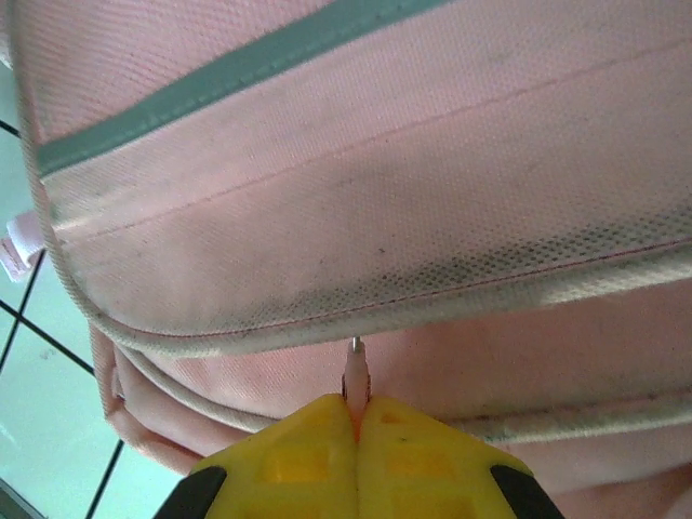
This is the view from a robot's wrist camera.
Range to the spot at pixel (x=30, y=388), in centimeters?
26 cm

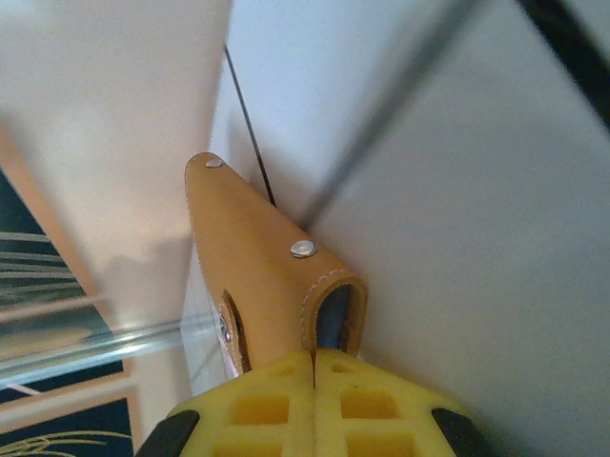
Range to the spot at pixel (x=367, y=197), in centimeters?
9 cm

